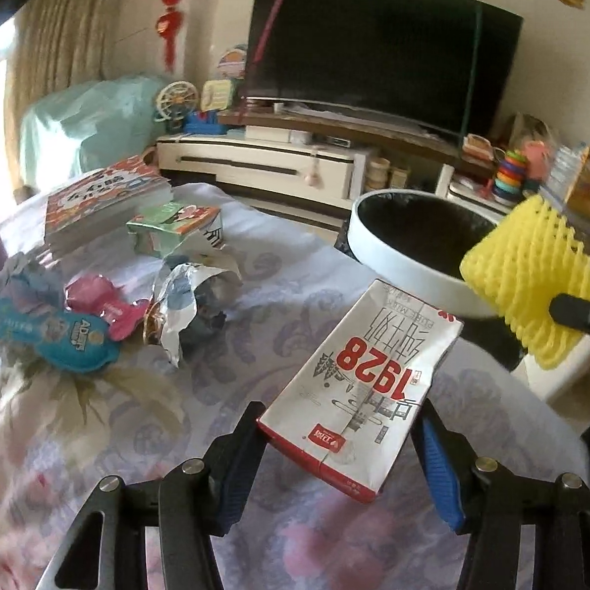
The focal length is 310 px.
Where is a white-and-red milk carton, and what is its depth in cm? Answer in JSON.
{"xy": [361, 386], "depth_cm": 11.1}
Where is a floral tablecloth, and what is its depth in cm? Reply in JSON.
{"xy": [88, 435], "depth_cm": 11.4}
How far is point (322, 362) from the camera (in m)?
0.115
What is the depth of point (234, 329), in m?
0.180
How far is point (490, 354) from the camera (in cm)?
20.3
